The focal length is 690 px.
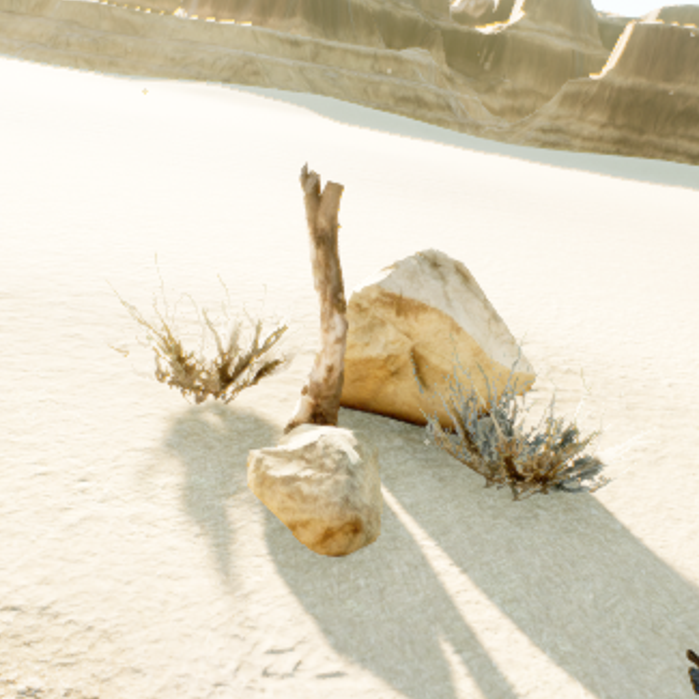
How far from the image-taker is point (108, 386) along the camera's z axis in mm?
7114

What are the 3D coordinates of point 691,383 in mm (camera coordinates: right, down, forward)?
(5033, 551, 10014)

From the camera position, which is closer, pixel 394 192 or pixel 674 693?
pixel 674 693

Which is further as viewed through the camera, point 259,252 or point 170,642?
point 259,252

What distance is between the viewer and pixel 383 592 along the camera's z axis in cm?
455

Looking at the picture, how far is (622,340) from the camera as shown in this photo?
11.7 metres

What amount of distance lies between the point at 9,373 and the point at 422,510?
4.42 metres

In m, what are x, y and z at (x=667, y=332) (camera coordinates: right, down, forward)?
(5.89, -0.25, 12.75)

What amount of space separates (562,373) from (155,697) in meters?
7.50

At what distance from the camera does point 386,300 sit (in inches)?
269

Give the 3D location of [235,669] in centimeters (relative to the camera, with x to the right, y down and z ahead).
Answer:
(-65, 184, 372)

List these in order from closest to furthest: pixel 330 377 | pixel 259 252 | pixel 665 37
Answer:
pixel 330 377 → pixel 259 252 → pixel 665 37

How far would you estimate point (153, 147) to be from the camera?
28.2 metres

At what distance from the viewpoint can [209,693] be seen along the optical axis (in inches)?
139

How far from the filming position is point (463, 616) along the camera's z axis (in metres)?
4.42

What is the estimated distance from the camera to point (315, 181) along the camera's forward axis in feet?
19.4

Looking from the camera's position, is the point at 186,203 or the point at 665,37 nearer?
the point at 186,203

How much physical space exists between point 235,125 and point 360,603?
46035 mm

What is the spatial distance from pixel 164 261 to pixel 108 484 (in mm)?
7359

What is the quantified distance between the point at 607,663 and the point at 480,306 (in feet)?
12.7

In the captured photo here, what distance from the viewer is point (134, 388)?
282 inches

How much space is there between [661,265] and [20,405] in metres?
18.3

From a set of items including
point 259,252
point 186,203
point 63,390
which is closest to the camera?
point 63,390
